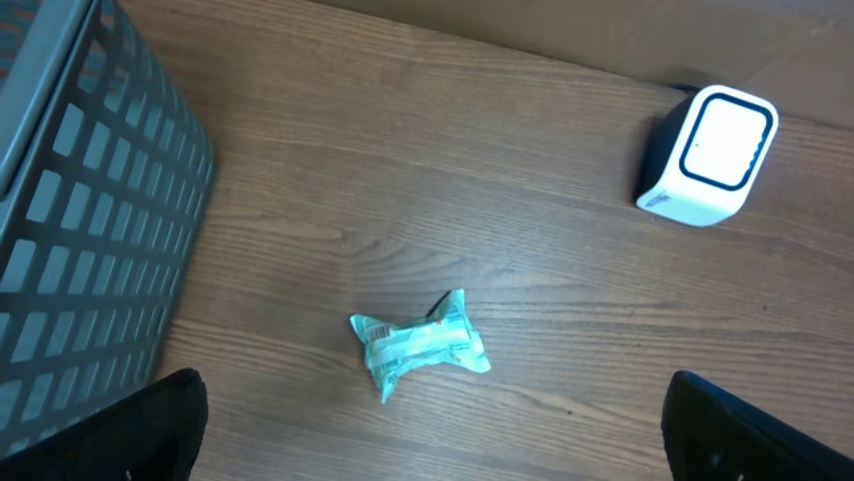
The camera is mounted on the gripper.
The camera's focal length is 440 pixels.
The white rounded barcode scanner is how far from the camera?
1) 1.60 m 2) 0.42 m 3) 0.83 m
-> 2
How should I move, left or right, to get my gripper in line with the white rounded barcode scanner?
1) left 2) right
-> 2
